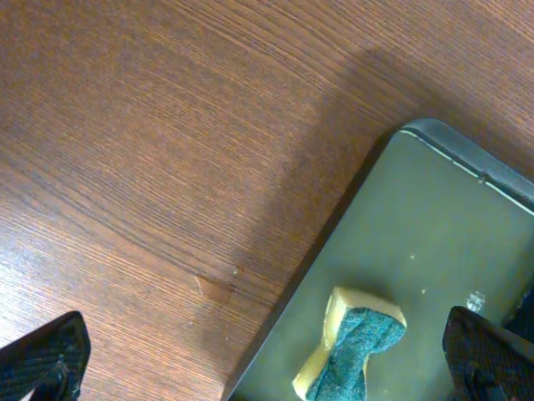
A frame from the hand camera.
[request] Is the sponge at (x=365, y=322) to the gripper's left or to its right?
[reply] Right, judging by the image.
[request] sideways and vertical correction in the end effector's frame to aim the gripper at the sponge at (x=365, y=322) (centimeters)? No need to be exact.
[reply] Move 7 centimeters to the right and 12 centimeters down.
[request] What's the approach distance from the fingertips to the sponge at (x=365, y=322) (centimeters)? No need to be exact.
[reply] 12 centimeters ahead.
